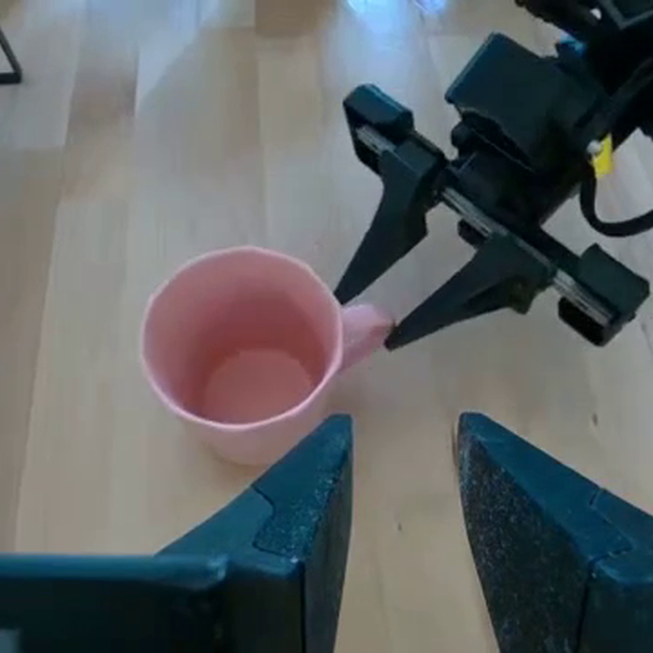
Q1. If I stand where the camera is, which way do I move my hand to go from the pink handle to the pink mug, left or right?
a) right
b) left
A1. b

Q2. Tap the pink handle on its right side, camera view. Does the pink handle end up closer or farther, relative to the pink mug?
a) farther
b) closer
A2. b

